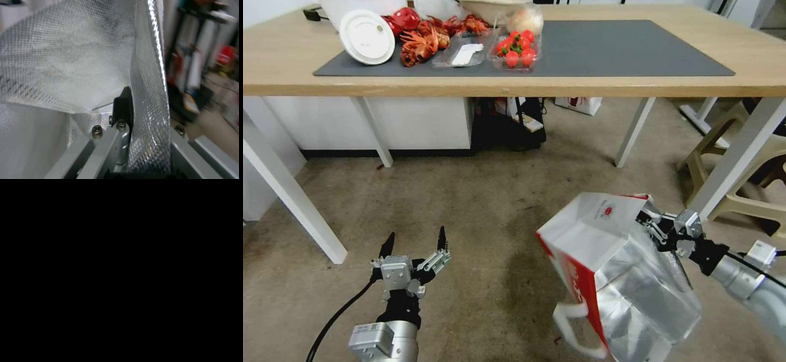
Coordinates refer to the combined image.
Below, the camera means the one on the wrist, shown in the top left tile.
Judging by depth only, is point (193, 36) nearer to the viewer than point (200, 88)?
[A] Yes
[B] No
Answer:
A
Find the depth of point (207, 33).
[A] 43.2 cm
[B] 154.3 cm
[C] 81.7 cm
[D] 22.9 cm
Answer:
C
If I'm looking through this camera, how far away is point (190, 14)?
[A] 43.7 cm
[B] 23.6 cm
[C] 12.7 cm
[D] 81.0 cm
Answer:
D
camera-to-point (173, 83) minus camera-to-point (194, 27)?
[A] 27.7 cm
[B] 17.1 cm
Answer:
A
